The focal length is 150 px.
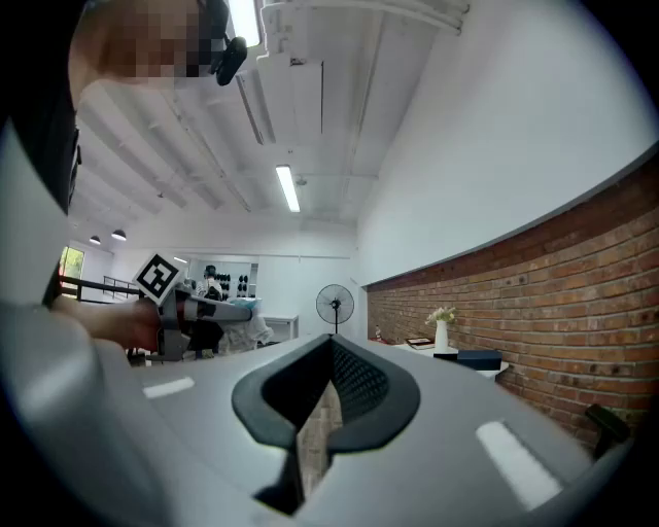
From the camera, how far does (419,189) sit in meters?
1.265

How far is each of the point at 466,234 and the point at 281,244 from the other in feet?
12.318

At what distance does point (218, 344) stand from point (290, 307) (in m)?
3.480

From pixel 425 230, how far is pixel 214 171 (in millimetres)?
3604

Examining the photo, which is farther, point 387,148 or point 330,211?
point 330,211

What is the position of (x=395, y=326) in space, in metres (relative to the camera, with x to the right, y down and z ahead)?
(0.897, 0.924, 1.977)

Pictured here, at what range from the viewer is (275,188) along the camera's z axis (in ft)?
10.408

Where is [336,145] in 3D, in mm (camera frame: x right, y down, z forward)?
(70, -1732, 2025)

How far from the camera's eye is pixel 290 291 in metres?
3.591

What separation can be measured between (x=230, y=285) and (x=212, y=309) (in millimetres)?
4330

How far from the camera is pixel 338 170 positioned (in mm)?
2509

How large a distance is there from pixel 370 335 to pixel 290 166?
12.230ft

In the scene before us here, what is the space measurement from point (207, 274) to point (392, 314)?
458.5cm

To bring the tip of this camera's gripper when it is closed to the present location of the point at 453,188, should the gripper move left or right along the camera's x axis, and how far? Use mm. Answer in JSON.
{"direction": "right", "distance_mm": 842}

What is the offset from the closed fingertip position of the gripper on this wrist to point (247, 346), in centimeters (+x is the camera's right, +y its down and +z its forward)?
(-14.3, 10.1, 13.1)

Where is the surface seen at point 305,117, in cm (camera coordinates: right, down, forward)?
(-28.2, -154.1, 131.3)

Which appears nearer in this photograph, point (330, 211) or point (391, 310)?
point (391, 310)

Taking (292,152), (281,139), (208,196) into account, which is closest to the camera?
(281,139)

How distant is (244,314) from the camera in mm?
229

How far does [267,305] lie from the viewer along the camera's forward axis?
3.485 metres

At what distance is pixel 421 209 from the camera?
125.8 centimetres

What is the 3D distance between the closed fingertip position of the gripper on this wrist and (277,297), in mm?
3761

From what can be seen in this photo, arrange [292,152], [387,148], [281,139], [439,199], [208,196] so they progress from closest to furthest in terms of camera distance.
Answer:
[439,199]
[281,139]
[387,148]
[292,152]
[208,196]

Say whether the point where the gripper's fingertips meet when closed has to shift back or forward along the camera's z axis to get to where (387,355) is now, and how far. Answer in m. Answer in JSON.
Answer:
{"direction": "back", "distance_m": 0.032}

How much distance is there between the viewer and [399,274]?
1.710m

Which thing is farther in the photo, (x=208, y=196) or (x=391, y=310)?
(x=208, y=196)

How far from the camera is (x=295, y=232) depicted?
395.2 cm
